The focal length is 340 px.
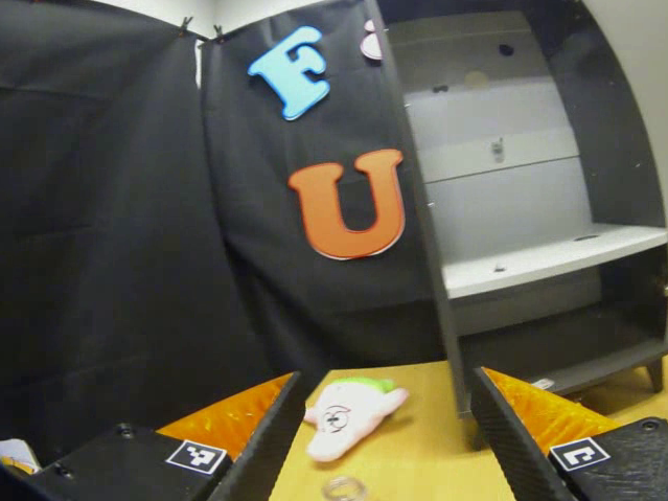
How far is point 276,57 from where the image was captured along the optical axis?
2.781ft

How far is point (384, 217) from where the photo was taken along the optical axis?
0.790 metres

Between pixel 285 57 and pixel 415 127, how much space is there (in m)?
0.548

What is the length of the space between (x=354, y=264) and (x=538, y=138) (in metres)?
0.539

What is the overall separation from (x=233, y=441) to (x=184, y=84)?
3.379 ft

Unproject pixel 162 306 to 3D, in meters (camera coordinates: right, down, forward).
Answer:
(-0.423, 0.159, 0.732)

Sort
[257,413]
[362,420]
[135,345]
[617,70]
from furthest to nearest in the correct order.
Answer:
[135,345], [362,420], [617,70], [257,413]

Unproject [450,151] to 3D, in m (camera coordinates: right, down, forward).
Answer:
(0.219, -0.218, 0.589)

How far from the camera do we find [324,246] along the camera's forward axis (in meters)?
0.850

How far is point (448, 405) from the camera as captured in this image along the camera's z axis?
1.877ft

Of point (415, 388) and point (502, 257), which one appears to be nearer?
point (502, 257)

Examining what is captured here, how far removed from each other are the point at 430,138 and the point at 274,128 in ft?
1.556

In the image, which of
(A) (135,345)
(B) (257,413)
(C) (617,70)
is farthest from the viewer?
(A) (135,345)

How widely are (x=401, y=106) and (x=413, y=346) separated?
68.0cm

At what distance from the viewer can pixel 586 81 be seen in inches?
14.91

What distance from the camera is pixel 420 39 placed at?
56.7cm

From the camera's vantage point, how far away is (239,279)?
0.924 m

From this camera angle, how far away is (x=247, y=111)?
0.885 metres

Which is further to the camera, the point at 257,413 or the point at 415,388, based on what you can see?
the point at 415,388

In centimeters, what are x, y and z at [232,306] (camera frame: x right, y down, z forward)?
(-28.4, 17.7, 88.6)

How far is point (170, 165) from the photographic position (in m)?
0.784

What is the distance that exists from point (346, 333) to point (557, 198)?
2.071 ft

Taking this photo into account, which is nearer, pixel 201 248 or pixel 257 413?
pixel 257 413
